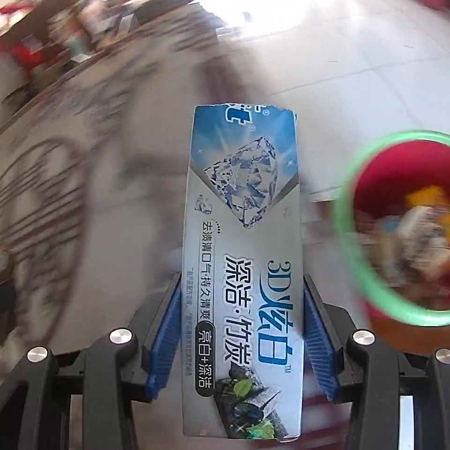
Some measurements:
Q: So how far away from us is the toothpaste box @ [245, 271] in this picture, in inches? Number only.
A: 4.2
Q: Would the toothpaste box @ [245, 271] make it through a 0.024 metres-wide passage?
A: no
